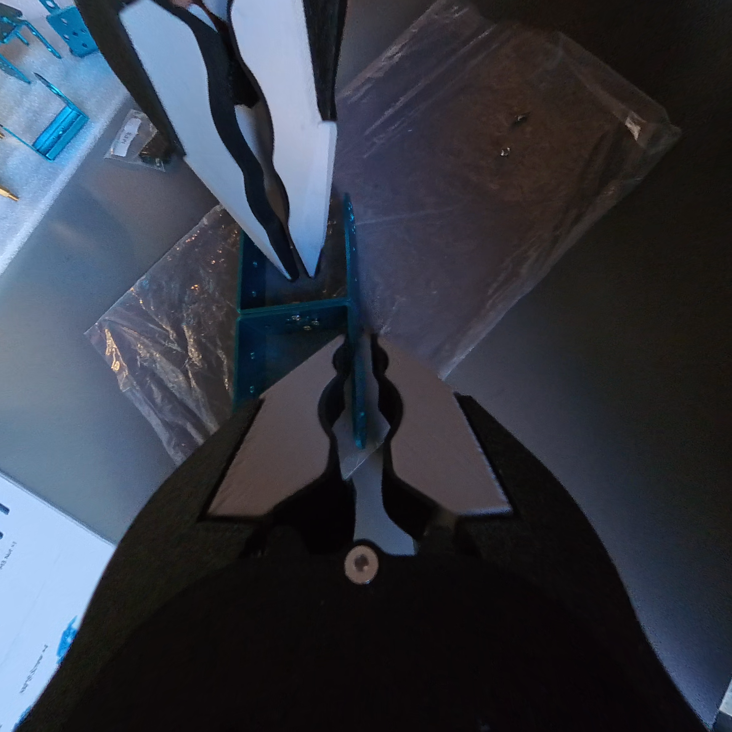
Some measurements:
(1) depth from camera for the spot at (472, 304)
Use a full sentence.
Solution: Measured from the camera, the spot at (472, 304) is 15.4 centimetres away.
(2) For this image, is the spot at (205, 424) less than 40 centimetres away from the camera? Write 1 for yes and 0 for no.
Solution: 1
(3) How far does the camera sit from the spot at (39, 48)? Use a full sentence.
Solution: Seen from the camera, the spot at (39, 48) lies at a depth of 25.6 centimetres.
